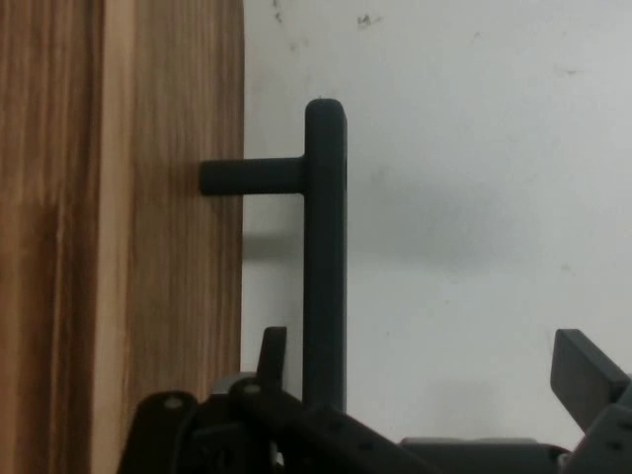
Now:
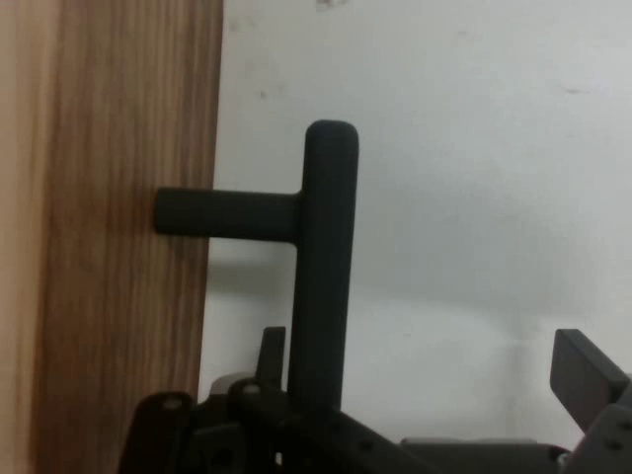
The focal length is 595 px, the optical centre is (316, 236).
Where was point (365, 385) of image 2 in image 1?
[415, 328]
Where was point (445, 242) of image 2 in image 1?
[474, 205]
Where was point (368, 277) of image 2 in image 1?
[412, 239]
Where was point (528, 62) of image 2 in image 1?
[532, 56]
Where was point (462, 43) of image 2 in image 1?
[477, 45]
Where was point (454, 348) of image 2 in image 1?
[488, 292]
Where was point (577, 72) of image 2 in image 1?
[573, 60]
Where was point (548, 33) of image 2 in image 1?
[547, 31]
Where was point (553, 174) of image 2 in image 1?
[560, 143]
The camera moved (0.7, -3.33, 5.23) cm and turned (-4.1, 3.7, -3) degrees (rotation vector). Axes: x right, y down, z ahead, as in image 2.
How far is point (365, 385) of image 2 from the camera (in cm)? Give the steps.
Match in image 1: (415, 328)
Lens distortion: small
With the camera's turn undone = (415, 328) rotated by (4.1, -3.7, 3) degrees = (371, 288)
Shift in y = 288 - 385 = -97 px
Pixels from centre = 288 - 236 = 52 px
Depth = (focal length * move down - pixels from centre * move ahead) / shift = (595 * (-3.33) - 52 * 5.23) / (-97) = (-1981.35 - 271.96) / (-97) = -2253.31 / (-97) = 23.2 cm
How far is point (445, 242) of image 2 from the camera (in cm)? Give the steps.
Match in image 1: (474, 205)
Lens distortion: small
With the camera's turn undone = (474, 205) rotated by (4.1, -3.7, 3) degrees = (437, 170)
Shift in y = 170 - 242 = -72 px
Pixels from centre = 170 - 236 = -66 px
Depth = (focal length * move down - pixels from centre * move ahead) / shift = (595 * (-3.33) - (-66) * 5.23) / (-72) = (-1981.35 - (-345.18)) / (-72) = -1636.17 / (-72) = 22.7 cm
